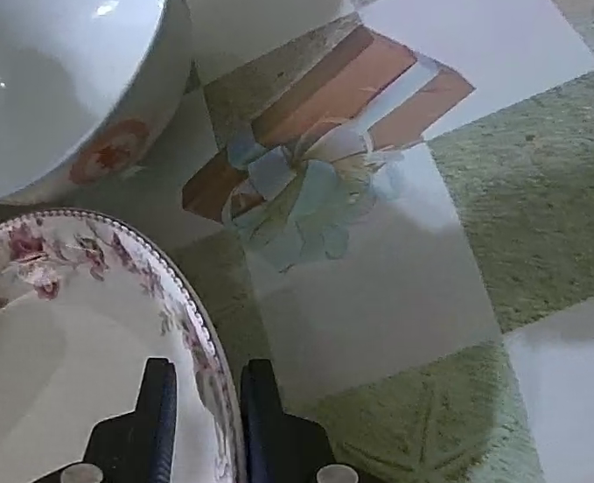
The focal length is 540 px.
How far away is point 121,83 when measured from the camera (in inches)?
7.75

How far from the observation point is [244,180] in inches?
7.09

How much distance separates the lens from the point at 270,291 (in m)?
0.166

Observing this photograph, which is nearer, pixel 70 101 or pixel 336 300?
pixel 336 300

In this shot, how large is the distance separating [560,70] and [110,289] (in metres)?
0.162

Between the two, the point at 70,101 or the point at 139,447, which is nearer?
the point at 139,447

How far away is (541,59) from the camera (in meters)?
0.155

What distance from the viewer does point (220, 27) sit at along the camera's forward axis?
0.671 ft

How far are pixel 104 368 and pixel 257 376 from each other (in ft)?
0.259

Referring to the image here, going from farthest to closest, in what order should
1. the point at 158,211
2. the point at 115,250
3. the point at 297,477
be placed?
the point at 158,211 → the point at 115,250 → the point at 297,477

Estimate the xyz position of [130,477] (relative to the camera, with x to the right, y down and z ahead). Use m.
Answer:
(-0.026, 0.038, 0.078)

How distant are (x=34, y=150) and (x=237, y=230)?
0.306ft

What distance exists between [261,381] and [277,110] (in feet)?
0.356

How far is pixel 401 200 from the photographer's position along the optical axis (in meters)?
0.159

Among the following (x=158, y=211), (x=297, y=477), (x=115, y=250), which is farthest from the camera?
(x=158, y=211)

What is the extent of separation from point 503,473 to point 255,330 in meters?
0.086

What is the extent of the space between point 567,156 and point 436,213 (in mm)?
45

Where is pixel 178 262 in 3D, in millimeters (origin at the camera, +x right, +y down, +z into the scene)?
(-40, 7, 180)

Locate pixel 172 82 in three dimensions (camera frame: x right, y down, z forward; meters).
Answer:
(-0.036, -0.048, 0.154)

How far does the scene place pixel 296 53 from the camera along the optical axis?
7.40 inches

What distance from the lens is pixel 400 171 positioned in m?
0.162

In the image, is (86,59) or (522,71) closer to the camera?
(522,71)

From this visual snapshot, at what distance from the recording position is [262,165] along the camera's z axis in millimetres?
179
